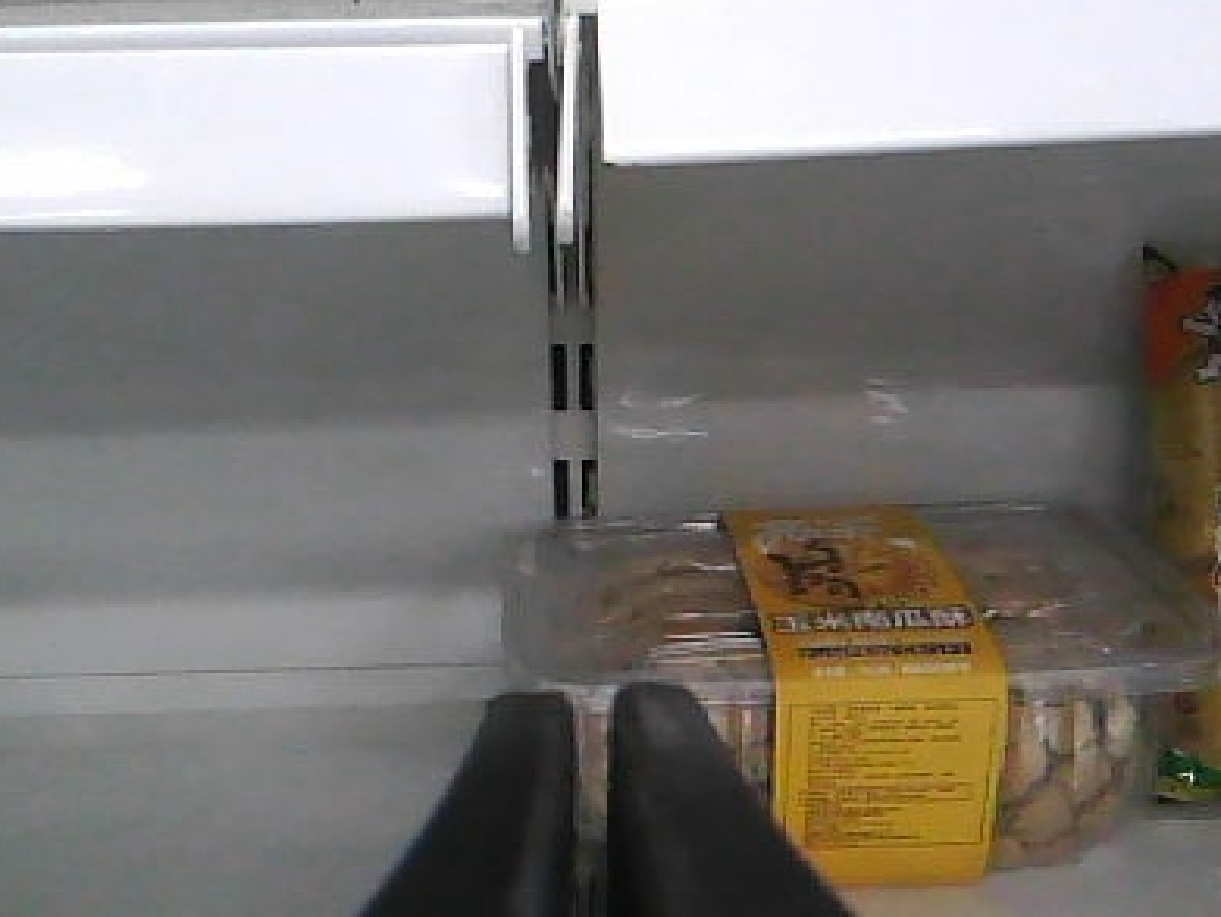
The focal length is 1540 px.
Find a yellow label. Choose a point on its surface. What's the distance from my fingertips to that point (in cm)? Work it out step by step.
Where the fingertips would meet: pixel (592, 802), depth ≈ 12.0 cm
Yellow label: pixel (884, 655), depth ≈ 49.8 cm
Forward = object depth − fingertip depth = 49.8 − 12.0 = 37.8 cm
Right of the fingertips ≈ 9.4 cm
Down from the fingertips ≈ 4.7 cm
Distance = √(forward² + right² + down²) = √(37.8² + 9.4² + 4.7²) = 39.2 cm
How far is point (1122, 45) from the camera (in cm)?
24.0
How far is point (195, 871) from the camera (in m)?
0.556
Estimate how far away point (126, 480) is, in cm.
64.1
